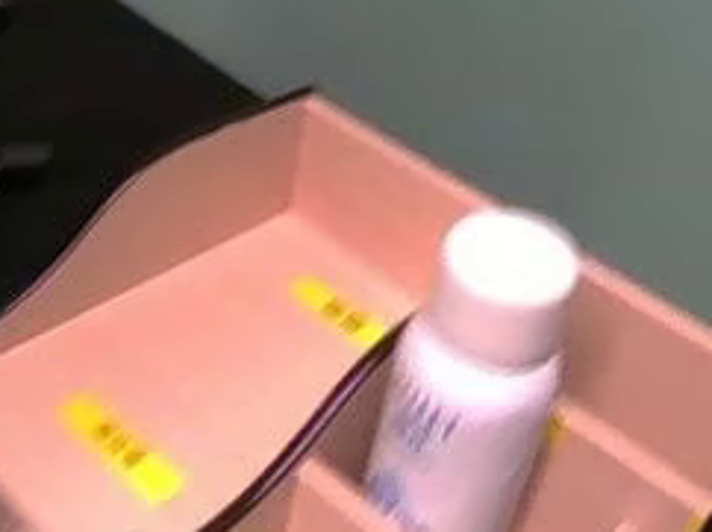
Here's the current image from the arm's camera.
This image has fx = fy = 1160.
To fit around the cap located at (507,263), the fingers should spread 3.1 centimeters.
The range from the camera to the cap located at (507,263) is 28.8 centimeters.
